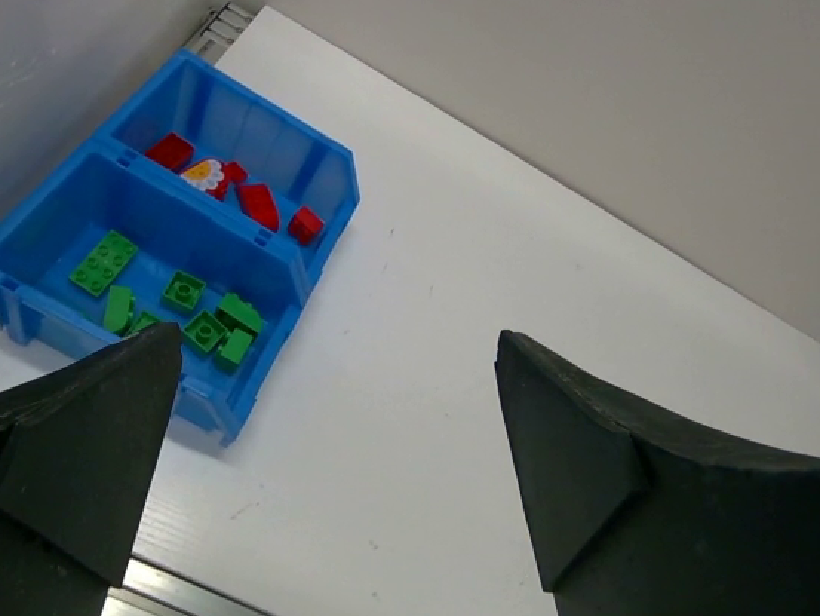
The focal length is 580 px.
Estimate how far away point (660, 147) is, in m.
0.810
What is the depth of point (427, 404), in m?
0.630
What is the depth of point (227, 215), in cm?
51.0
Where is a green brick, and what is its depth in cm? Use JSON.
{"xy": [205, 331], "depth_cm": 55.0}
